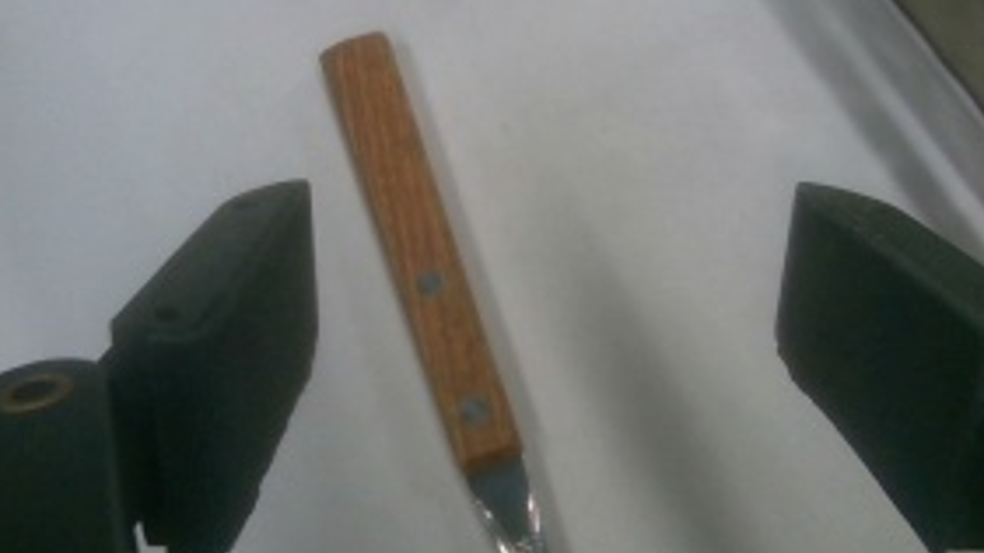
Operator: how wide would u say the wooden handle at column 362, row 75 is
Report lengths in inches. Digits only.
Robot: 0.5
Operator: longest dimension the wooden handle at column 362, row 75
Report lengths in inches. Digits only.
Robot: 3.8
